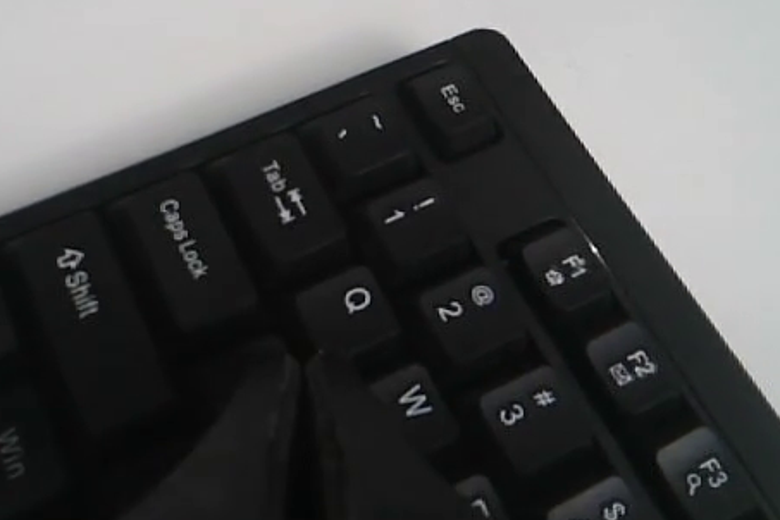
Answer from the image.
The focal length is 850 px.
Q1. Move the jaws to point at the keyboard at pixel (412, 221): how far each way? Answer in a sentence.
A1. It needs 0.021 metres to the right and 0.021 metres up.

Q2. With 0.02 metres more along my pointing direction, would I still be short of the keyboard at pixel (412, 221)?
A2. yes

